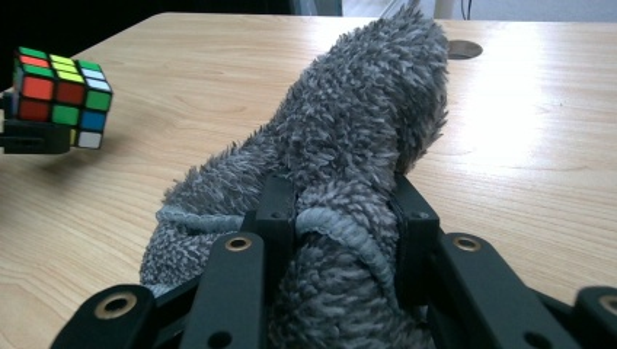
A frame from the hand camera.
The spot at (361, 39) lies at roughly 9.3 cm from the camera.
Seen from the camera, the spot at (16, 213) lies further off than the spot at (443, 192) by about 4.4 cm.
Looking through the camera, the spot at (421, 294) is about 7.6 cm away.
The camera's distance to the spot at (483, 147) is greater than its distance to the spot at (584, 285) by 7.7 cm.
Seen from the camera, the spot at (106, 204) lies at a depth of 24.4 cm.
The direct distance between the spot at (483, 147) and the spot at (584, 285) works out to 10.7 cm.
